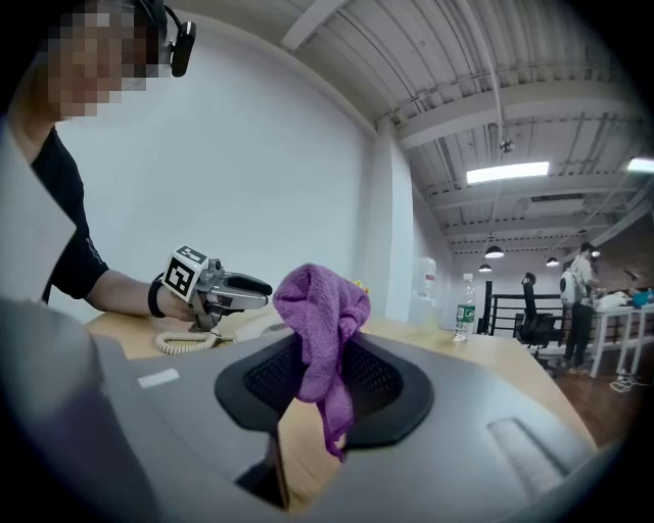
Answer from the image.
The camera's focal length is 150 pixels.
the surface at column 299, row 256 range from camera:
0.930 m
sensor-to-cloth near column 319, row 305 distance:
0.089 m
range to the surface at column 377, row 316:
1.112 m
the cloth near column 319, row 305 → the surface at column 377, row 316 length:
1.172 m
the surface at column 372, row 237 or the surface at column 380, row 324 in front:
The surface at column 380, row 324
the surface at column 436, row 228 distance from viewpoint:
3.201 m
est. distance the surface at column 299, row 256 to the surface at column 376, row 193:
0.954 m
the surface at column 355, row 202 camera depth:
1.261 m
